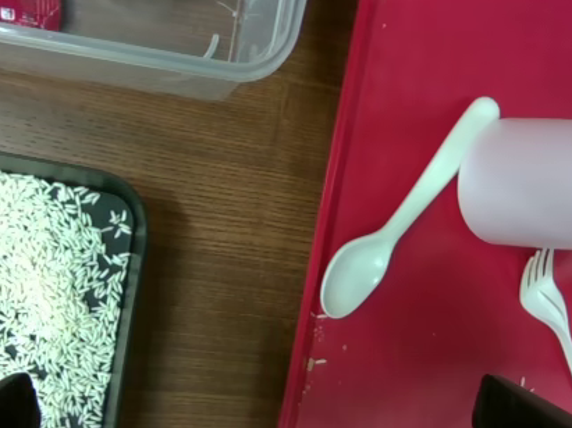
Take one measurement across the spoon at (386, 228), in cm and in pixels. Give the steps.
Actual span ≈ 15.9 cm
Edge pixels: (323, 313), (485, 97)
Span in pixels = √((485 − 323)² + (313 − 97)²) = 270 px
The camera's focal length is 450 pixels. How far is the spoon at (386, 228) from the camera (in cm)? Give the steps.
Distance from the camera = focal length × actual span ÷ span in pixels = 450 × 15.9 ÷ 270 = 26.5 cm
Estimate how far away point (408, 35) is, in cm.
26.0
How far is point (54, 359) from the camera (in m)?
0.238
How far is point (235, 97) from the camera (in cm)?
24.8
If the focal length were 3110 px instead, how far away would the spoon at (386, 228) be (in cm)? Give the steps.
Distance from the camera = focal length × actual span ÷ span in pixels = 3110 × 15.9 ÷ 270 = 183.1 cm
